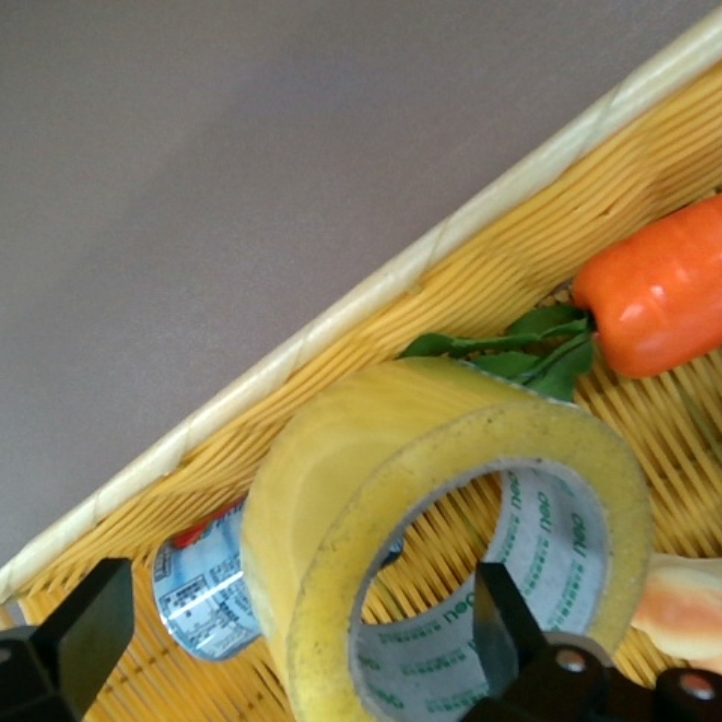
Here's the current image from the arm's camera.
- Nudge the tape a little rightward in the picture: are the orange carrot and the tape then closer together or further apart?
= closer together
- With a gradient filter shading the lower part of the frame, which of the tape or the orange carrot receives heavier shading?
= the tape
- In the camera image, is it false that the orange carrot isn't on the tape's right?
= yes
